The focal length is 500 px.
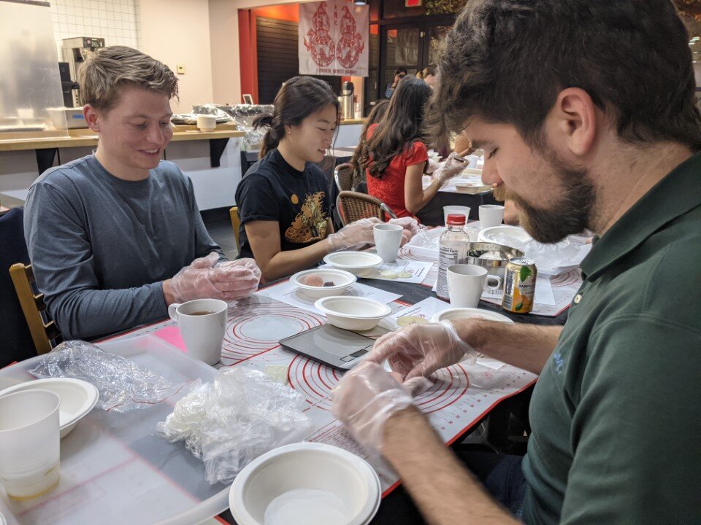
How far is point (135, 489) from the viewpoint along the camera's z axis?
75cm

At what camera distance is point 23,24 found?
163 inches

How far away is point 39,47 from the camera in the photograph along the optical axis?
424cm

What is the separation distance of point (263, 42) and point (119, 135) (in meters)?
8.31

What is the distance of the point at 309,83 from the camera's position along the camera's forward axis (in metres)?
2.28

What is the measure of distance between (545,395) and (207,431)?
561 millimetres

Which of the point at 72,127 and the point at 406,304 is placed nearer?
the point at 406,304

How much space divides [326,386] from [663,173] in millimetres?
728

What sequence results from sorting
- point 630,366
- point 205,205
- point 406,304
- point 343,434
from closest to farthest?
point 630,366, point 343,434, point 406,304, point 205,205

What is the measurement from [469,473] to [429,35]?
31.9ft

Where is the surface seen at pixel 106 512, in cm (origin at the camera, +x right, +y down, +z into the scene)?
(-34, 35, 71)

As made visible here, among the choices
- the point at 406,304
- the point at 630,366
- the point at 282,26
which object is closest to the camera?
the point at 630,366

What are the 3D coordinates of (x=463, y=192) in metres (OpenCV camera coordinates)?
(0.81, -0.51, 3.61)

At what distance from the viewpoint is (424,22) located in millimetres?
9242

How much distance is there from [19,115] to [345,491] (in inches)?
186

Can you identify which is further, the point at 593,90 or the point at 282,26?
the point at 282,26

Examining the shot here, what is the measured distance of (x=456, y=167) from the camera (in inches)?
143

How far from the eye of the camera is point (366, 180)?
3.67 m

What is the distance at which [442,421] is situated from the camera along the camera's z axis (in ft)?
3.18

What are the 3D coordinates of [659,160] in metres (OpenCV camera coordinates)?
(0.47, -0.16, 0.76)

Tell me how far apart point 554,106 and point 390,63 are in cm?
999

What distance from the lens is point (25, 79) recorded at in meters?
4.25

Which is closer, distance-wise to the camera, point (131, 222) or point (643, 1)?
point (643, 1)
